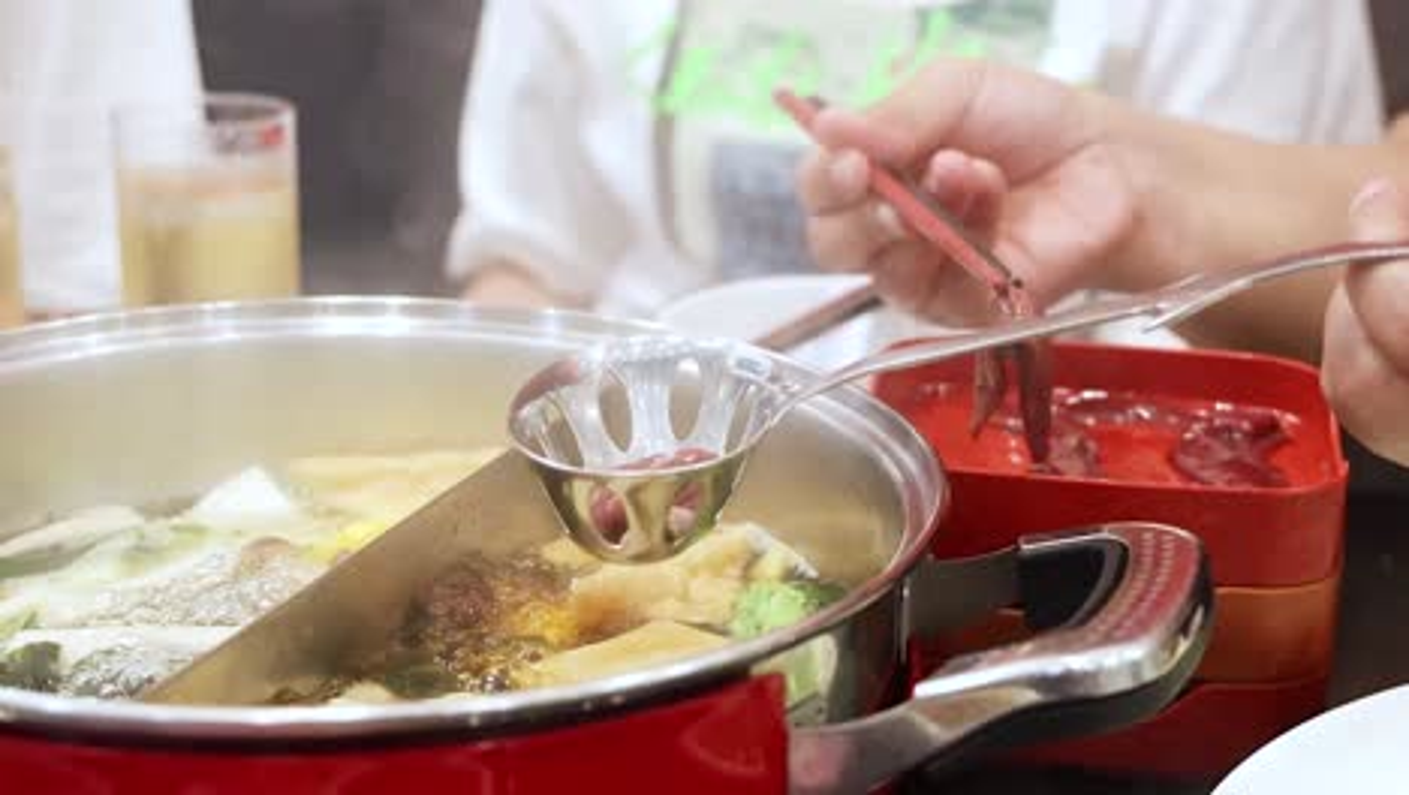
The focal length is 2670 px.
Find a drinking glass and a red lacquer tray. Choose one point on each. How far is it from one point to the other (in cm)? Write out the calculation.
Drinking glass: pixel (209, 200), depth: about 110.2 cm
Red lacquer tray: pixel (1211, 513), depth: about 73.8 cm
Difference across the image: about 36.2 cm
Depth difference = 110.2 - 73.8 = 36.4 cm
Total distance = sqrt(difference across the image^2 + depth difference^2) = sqrt(36.2^2 + 36.4^2) = 51.3 cm
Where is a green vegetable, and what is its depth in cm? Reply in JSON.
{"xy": [778, 606], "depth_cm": 74.2}
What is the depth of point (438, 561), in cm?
75.1
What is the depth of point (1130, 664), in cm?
61.3
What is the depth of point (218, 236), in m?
1.102
